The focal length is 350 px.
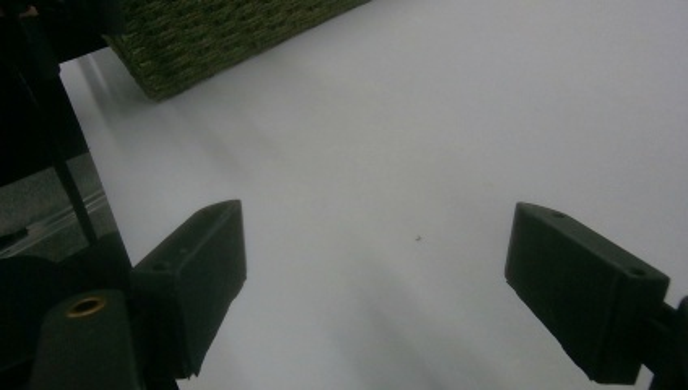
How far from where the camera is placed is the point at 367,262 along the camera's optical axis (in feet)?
0.623

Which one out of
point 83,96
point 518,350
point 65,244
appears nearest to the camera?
point 518,350

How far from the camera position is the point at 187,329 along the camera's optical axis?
0.067 meters

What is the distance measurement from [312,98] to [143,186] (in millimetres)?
148

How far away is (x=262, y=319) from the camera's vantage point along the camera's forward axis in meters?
0.178

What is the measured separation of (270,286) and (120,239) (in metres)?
0.114

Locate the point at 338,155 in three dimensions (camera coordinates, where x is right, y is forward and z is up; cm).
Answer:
(-0.4, 24.9, 2.8)

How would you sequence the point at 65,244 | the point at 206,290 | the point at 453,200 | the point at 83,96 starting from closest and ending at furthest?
the point at 206,290, the point at 453,200, the point at 83,96, the point at 65,244

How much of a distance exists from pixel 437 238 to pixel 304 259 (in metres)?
0.074

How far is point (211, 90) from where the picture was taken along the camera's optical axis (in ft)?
1.088

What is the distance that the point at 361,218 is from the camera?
0.209 m

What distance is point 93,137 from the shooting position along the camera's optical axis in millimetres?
310

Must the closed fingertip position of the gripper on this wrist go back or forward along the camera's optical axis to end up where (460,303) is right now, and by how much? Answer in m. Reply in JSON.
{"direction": "forward", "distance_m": 0.056}

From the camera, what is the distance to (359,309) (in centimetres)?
17.4

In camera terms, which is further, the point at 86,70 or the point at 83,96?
the point at 86,70

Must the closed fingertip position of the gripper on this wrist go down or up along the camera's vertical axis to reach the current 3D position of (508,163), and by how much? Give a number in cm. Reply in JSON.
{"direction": "up", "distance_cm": 2.6}

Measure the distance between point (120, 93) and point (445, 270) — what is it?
35.6 centimetres

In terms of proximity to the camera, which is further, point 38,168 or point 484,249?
point 38,168

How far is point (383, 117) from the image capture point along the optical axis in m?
0.269

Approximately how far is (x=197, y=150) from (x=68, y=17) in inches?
4.67

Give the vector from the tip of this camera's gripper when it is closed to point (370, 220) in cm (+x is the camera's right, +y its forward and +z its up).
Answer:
(0.7, 9.5, -0.8)

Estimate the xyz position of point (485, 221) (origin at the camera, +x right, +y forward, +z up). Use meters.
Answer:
(0.079, 0.196, -0.015)

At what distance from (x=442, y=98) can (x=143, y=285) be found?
0.256 meters

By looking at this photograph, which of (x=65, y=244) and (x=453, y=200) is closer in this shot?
(x=453, y=200)

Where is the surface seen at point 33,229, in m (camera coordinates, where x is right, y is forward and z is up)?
(-1.083, 1.223, -0.122)

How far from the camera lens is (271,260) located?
0.654 ft

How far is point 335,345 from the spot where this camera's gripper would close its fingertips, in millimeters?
83
